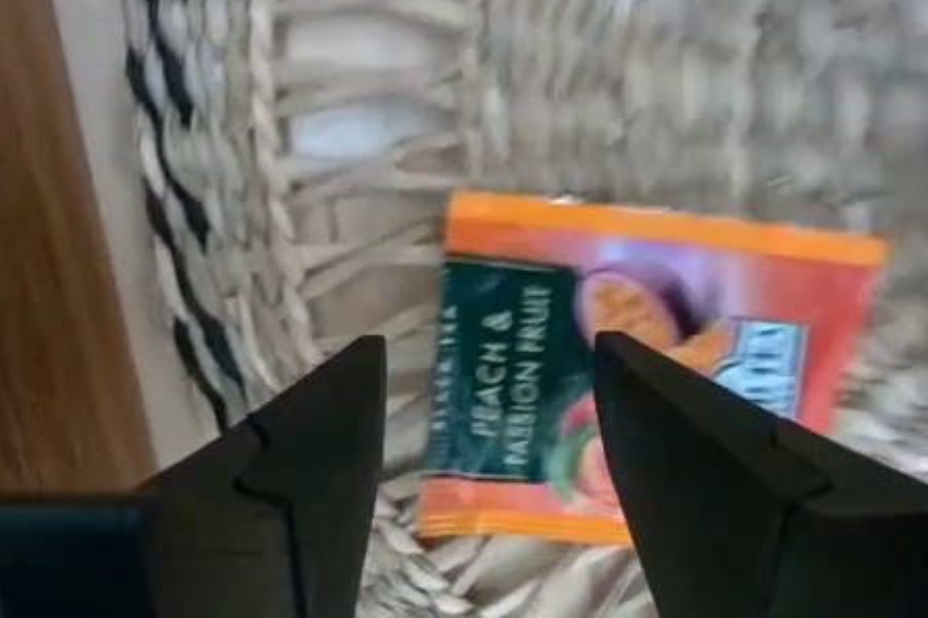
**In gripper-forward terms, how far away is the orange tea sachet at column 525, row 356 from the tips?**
1.4 centimeters

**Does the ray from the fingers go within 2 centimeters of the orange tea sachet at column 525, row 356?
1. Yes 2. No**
1

